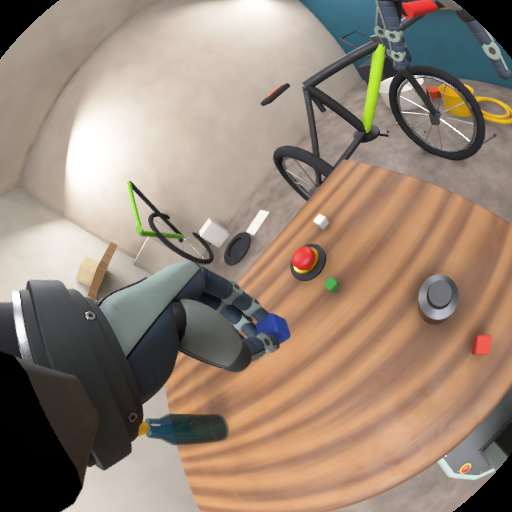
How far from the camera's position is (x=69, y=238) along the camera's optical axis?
1486mm

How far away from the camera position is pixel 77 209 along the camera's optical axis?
1.642 metres

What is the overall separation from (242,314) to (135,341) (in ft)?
0.360

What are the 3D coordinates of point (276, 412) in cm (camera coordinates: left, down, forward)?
(-3.0, 23.0, 22.1)

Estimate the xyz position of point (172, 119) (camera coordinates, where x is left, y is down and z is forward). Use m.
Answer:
(0.930, -1.521, 1.657)

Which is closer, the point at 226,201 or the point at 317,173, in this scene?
the point at 317,173

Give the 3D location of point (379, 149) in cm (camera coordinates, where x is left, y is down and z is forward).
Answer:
(-108.2, -93.3, 128.8)

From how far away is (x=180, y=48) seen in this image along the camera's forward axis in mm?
1173

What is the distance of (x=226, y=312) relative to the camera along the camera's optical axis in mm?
149

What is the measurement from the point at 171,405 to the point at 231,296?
0.494 m

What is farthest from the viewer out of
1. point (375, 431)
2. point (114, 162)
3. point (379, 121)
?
point (114, 162)

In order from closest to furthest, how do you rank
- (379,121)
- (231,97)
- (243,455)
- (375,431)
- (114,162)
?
1. (375,431)
2. (243,455)
3. (379,121)
4. (114,162)
5. (231,97)

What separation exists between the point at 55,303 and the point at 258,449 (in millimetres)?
339

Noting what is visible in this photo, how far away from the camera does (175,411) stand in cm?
36.1

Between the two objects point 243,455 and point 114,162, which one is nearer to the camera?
point 243,455

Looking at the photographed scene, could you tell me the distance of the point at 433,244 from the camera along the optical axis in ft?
0.585

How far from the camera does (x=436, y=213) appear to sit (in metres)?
0.186

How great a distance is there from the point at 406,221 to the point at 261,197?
2158mm

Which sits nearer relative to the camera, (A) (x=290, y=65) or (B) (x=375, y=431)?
(B) (x=375, y=431)

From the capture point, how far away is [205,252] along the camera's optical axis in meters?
2.649

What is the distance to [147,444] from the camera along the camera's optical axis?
67.6 cm

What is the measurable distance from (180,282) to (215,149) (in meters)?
2.362

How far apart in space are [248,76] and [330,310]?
8.709 feet
